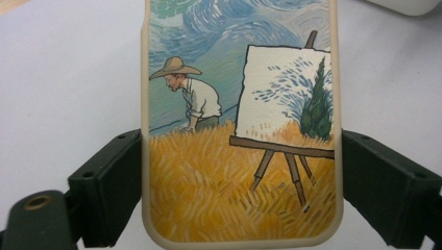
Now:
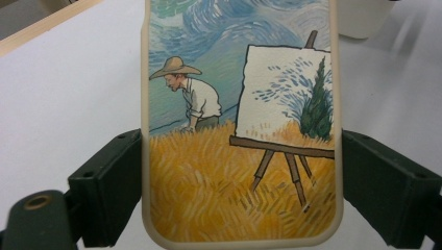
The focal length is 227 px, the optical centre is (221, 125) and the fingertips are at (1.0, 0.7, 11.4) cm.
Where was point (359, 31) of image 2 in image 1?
[411, 8]
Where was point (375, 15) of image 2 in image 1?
out of view
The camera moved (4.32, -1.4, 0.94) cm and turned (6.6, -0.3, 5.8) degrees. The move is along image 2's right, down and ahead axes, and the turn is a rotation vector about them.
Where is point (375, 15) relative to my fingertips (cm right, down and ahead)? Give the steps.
In image 1: out of view, so can't triangulate
Depth ≈ 21.7 cm
Right of the camera ≈ 15.0 cm
Down from the camera ≈ -10.7 cm
From the fingertips = (right, down, depth) − fingertips = (15.0, -10.7, 21.7) − (1.0, 0.7, 11.4) = (14.0, -11.4, 10.3) cm
Would the fingertips close on that exact spot? no
